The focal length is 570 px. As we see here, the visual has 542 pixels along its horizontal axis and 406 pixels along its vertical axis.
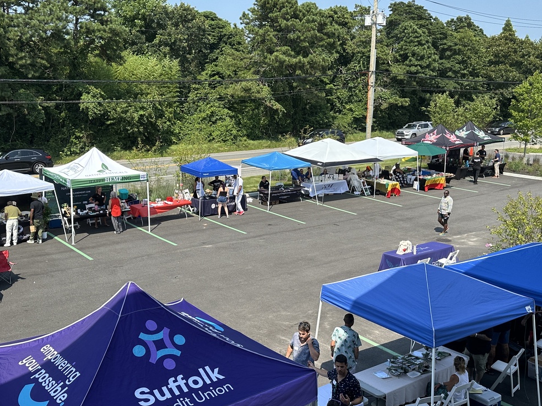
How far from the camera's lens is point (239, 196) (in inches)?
885

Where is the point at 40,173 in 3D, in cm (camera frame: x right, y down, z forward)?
(-858, -110, 2112)

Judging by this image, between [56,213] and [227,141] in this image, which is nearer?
[56,213]

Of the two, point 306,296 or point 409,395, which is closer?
point 409,395

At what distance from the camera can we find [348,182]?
1062 inches

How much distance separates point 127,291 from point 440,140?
977 inches

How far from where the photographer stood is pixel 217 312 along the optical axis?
1252 cm

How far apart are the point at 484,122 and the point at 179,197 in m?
27.5

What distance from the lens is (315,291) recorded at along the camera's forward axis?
13.9 metres

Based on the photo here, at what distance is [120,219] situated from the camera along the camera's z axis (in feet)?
64.7

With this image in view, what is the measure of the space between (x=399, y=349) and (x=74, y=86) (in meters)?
37.6

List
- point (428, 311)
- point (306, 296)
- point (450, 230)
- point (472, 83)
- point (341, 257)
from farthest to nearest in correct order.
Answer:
point (472, 83)
point (450, 230)
point (341, 257)
point (306, 296)
point (428, 311)

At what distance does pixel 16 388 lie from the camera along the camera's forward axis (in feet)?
18.5

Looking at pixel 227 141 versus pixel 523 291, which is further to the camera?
pixel 227 141

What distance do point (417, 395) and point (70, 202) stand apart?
14489 mm

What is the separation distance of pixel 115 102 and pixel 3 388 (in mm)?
39495

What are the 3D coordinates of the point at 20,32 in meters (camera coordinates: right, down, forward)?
(-16.12, -10.98, 36.42)

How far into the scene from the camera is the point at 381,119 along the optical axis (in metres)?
63.0

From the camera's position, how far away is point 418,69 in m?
62.0

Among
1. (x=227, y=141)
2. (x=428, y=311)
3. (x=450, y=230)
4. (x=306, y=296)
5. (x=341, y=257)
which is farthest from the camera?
(x=227, y=141)

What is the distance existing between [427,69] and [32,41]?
41.4 meters

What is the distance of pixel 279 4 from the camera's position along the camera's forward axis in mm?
49259

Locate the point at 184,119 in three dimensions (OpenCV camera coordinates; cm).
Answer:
(-756, -733, 4995)
